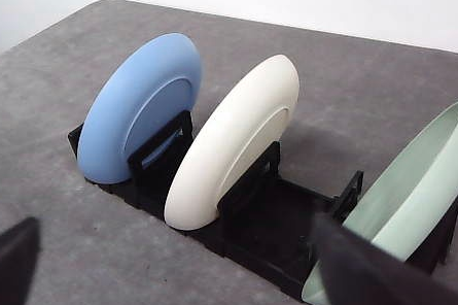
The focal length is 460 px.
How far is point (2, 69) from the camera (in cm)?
92.8
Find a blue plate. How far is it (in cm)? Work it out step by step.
Pixel: (156, 83)
Endpoints: (81, 169), (194, 45)
Apparent span = √((194 - 81)² + (169 - 45)²) = 168 px
Actual span ≈ 18.5 cm
Depth = focal length · actual span / apparent span = 460 · 18.5 / 168 = 50.7 cm
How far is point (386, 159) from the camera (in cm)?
54.9
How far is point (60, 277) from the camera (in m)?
0.495
